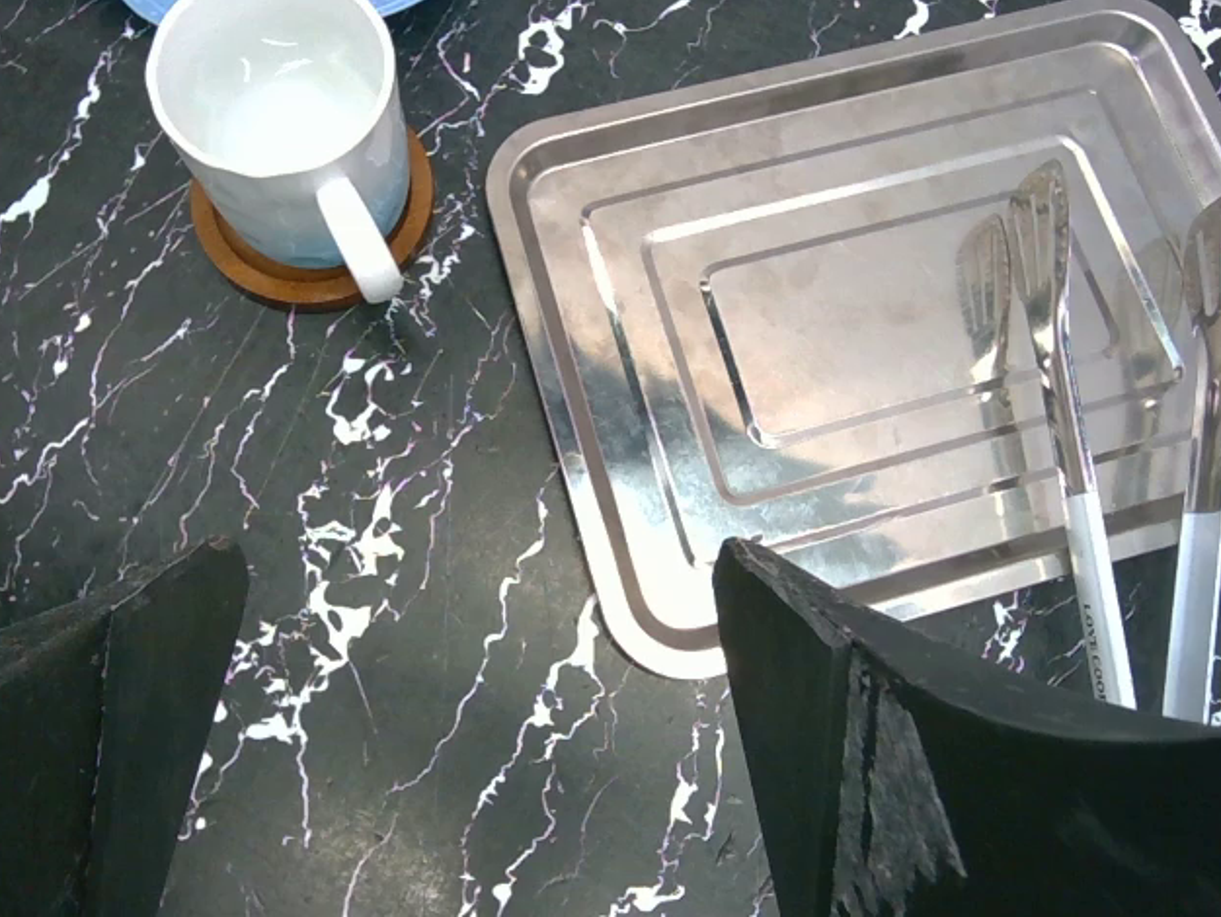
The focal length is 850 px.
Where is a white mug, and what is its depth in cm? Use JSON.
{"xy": [272, 57], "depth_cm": 31.1}
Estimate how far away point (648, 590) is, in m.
0.35
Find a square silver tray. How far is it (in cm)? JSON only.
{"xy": [738, 215], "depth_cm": 39.3}
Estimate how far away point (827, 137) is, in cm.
40.2
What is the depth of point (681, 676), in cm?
33.9
